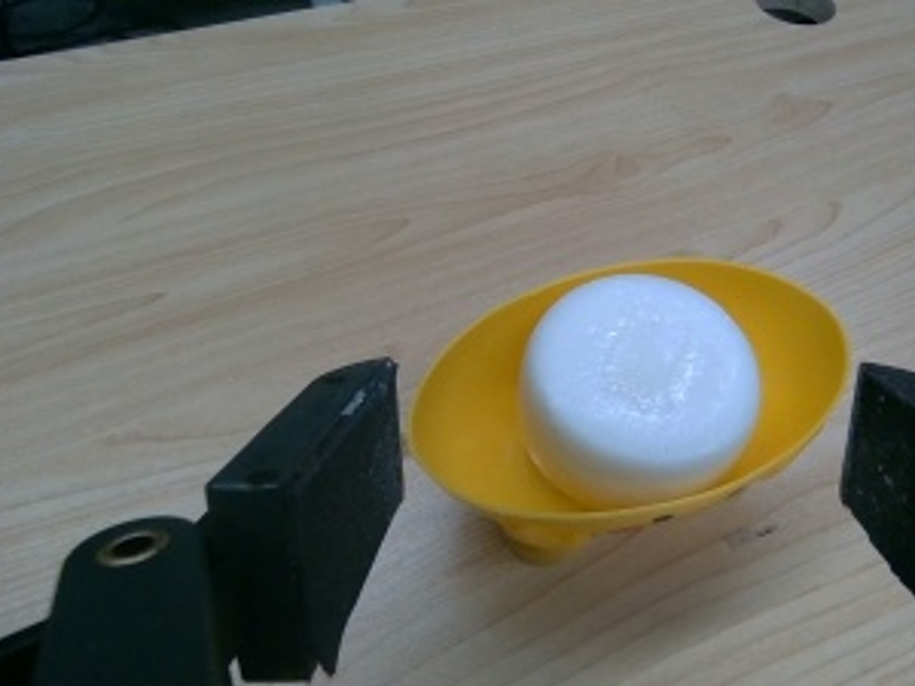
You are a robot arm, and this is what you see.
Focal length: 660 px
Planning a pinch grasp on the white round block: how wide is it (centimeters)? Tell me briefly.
Around 6.2cm across.
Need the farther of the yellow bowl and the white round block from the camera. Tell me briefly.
Looks like the yellow bowl.
